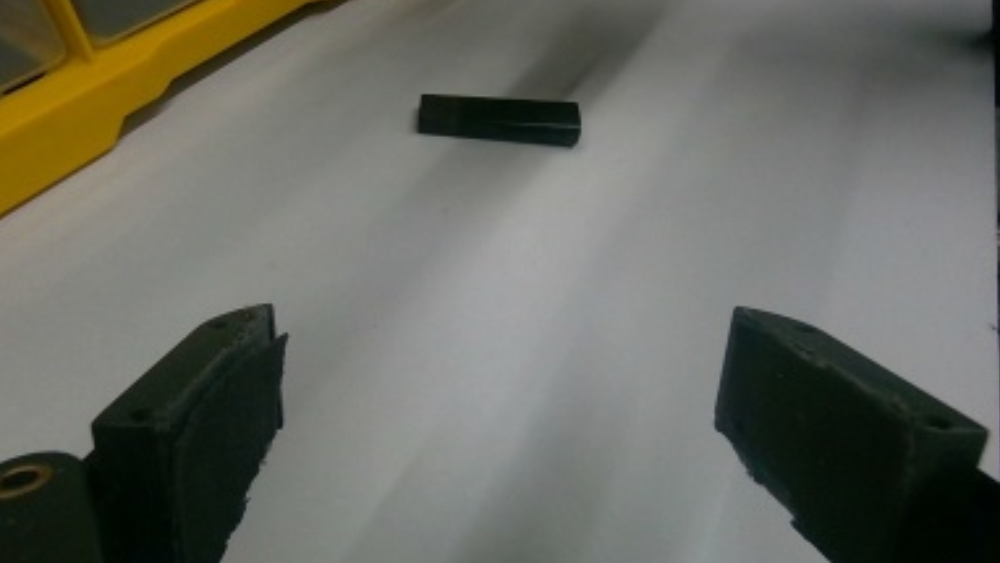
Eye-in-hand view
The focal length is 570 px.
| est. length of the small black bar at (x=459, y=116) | 6.0 centimeters |
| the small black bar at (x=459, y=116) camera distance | 21.3 centimeters |
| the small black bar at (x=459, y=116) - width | 1.6 centimeters |
